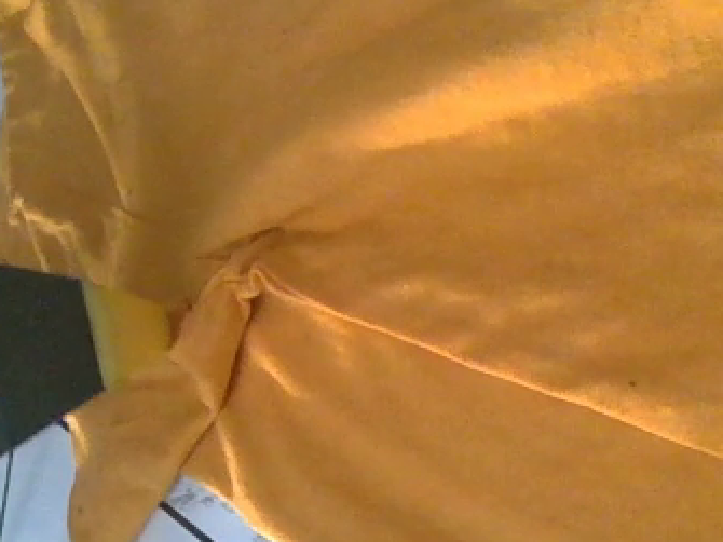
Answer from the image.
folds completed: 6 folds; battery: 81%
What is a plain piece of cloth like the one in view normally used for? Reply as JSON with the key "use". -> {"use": "covering, wiping or wrapping things"}
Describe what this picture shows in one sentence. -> A creased orange-yellow cloth fills most of the view, with a dark and yellow object at the left edge and a white surface with black lines peeking out at the bottom left.
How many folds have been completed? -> 6 folds
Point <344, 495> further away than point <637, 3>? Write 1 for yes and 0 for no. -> 1
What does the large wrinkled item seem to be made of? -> It seems to be made of soft woven or knitted fabric.
